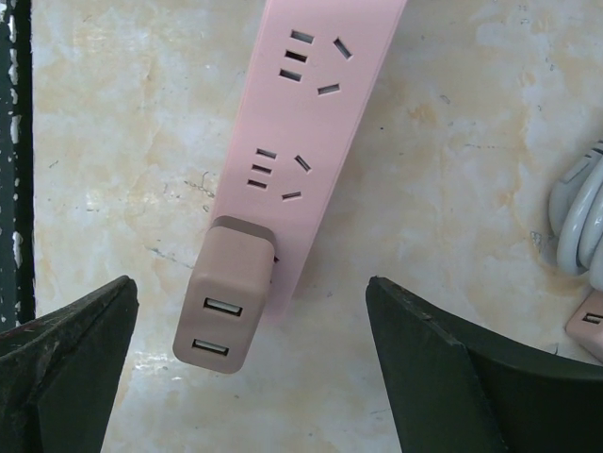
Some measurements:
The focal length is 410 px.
Quick one: depth of the point at (450, 394), in meters?
0.088 meters

Estimate depth: the point at (154, 118). (Unit: meters)
0.210 meters

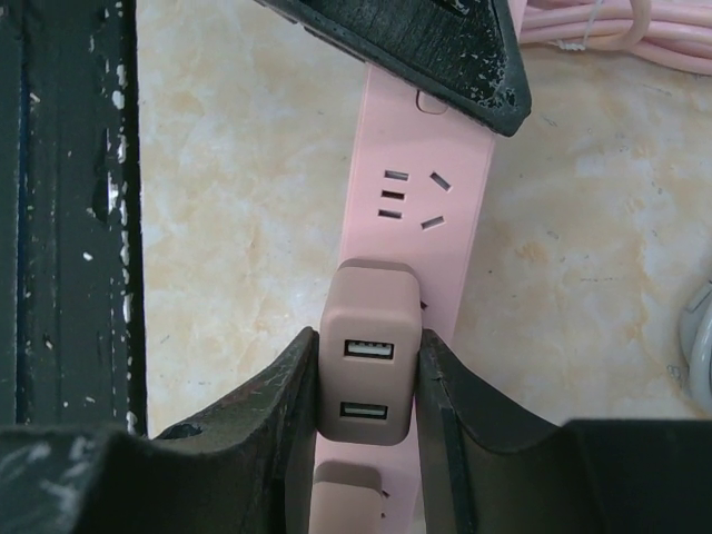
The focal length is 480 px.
Quick one: depth of the point at (300, 168), in meters?
0.267 meters

Estimate depth: the point at (325, 333). (Unit: meters)
0.122 meters

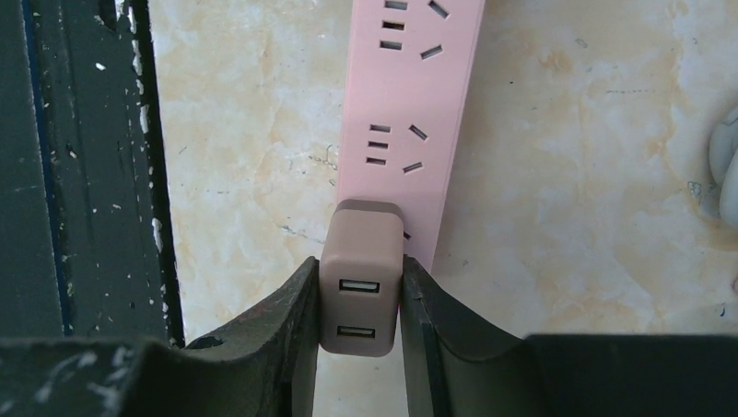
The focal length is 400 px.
Quick one: depth of the point at (282, 330), in meters?
0.082 meters

Estimate depth: the point at (283, 74). (Unit: meters)
0.208 meters

